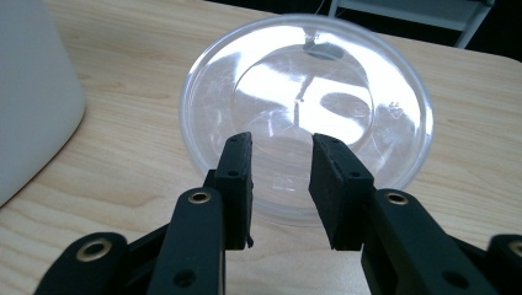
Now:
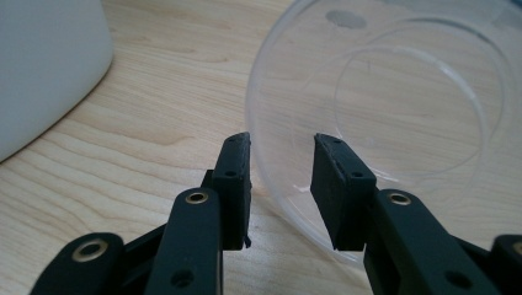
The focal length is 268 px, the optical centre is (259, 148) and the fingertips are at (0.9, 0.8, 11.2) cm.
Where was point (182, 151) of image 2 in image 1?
[152, 214]
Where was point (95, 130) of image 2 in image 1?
[63, 195]
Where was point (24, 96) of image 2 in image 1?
out of view
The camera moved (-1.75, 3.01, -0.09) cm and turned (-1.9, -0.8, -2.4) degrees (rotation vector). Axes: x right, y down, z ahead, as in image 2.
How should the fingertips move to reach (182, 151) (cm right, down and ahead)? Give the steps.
Match in image 1: (152, 214)
Lens distortion: small
Without the rotation = (152, 214) rotated by (1.9, 0.8, 2.4) degrees = (155, 200)
Disparity in y = 200 - 151 = 49 px
Pixels from centre = 200 - 148 = 52 px
Depth = (focal length * move down - pixels from centre * move ahead) / disparity = (268 * 3.01 - 52 * (-0.09)) / 49 = (806.68 - (-4.68)) / 49 = 811.36 / 49 = 16.6 cm
Right of the camera = (x - centre x) * depth / focal length = (182 - 259) * 16.6 / 268 = -4.8 cm
Down from the camera = (y - centre y) * depth / focal length = (151 - 148) * 16.6 / 268 = 0.2 cm
Offset = (right, down, depth) - fingertips = (-4.8, 0.2, 16.6) - (0.9, 0.8, 11.2) = (-5.7, -0.6, 5.4) cm
Is that point where the fingertips would close? no
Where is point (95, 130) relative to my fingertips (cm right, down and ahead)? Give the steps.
Match in image 1: (63, 195)
Lens distortion: small
Without the rotation = (63, 195) rotated by (1.9, 0.8, 2.4) degrees = (68, 177)
Disparity in y = 177 - 130 = 47 px
Pixels from centre = 177 - 148 = 29 px
Depth = (focal length * move down - pixels from centre * move ahead) / disparity = (268 * 3.01 - 29 * (-0.09)) / 47 = (806.68 - (-2.61)) / 47 = 809.29 / 47 = 17.2 cm
Right of the camera ~ -10.7 cm
Down from the camera ~ -1.1 cm
Offset = (right, down, depth) - fingertips = (-10.7, -1.1, 17.2) - (0.9, 0.8, 11.2) = (-11.6, -1.9, 6.0) cm
Is that point where the fingertips would close? no
